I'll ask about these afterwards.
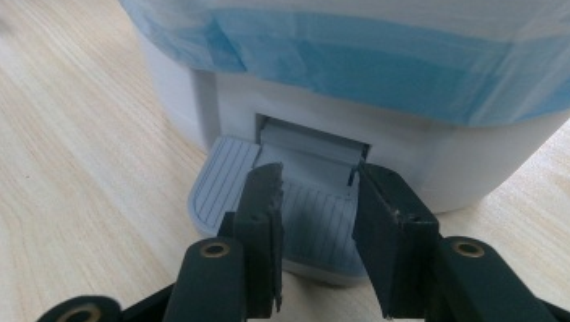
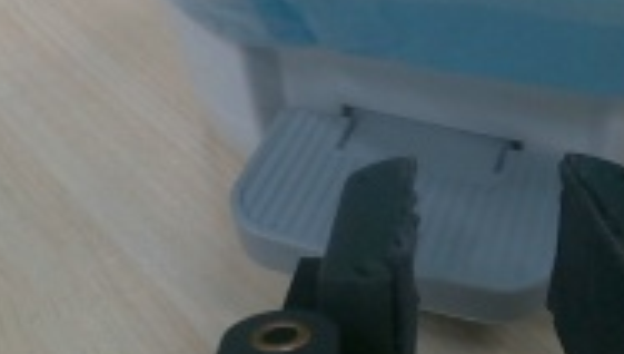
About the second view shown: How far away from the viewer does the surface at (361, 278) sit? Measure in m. 0.072
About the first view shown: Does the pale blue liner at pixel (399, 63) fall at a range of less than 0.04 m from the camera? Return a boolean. False
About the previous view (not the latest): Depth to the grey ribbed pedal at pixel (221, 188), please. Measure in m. 0.101
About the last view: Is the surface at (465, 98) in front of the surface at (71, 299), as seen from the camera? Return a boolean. True
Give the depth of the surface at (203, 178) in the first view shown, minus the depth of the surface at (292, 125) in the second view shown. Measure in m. -0.059
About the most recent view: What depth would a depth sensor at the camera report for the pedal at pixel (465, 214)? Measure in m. 0.139
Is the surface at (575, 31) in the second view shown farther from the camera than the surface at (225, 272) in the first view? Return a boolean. True
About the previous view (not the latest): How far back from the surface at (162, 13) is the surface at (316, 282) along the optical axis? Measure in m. 0.045
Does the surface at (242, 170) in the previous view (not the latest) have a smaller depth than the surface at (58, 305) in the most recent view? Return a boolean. True
